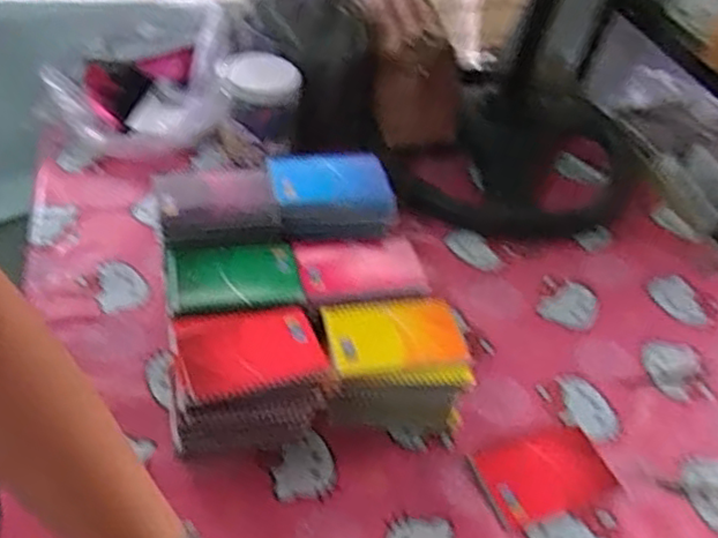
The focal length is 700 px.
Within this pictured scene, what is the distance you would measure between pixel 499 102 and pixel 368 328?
0.50 metres

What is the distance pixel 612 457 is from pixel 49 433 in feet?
1.89

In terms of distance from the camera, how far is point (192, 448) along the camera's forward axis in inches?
26.44

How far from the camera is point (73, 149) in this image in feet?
3.19

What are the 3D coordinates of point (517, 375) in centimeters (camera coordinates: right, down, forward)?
(17.5, 12.0, 81.4)

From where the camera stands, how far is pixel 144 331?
2.538 feet

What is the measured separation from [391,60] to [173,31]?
330 mm

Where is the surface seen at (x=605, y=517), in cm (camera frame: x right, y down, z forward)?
(23.3, 23.8, 70.2)

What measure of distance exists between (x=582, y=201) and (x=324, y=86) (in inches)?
16.08

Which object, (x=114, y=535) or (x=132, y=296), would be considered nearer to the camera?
(x=114, y=535)

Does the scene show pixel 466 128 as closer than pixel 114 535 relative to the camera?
No

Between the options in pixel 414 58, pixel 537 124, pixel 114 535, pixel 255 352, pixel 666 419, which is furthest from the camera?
pixel 537 124

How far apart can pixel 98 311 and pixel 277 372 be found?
10.66 inches

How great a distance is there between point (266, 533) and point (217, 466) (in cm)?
8.4

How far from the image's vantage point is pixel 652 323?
2.944 ft

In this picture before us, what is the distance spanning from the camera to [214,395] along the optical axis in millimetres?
625

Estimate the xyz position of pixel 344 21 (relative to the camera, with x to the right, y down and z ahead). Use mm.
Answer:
(-21, -319, 916)

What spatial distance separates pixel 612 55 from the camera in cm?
144.1

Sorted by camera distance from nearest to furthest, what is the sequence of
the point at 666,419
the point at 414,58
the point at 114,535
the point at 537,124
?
the point at 114,535
the point at 666,419
the point at 414,58
the point at 537,124

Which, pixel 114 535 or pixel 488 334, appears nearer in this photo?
pixel 114 535

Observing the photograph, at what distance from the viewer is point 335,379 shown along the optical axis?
26.28 inches

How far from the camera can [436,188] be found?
1.02 m

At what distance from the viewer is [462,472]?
71.2 cm
